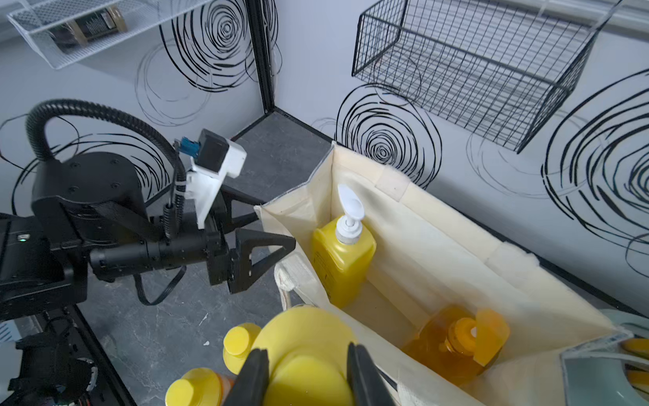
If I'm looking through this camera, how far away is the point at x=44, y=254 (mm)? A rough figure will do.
211 mm
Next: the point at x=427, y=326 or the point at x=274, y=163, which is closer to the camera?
The point at x=427, y=326
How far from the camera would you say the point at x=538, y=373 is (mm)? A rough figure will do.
262 mm
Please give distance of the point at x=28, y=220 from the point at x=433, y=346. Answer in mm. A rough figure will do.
449 mm
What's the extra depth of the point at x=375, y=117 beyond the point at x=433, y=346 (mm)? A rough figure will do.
375 mm
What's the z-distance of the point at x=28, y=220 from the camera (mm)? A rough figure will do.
220 mm
